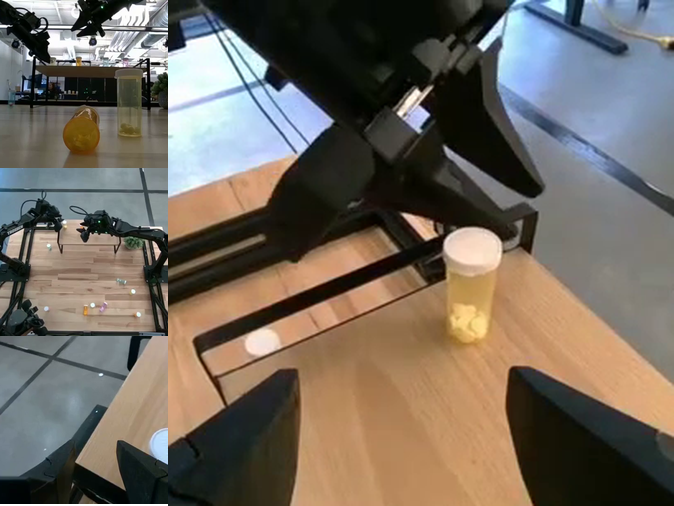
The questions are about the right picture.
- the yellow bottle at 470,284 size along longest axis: 2.4 inches.
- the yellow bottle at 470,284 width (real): 0.9 inches.
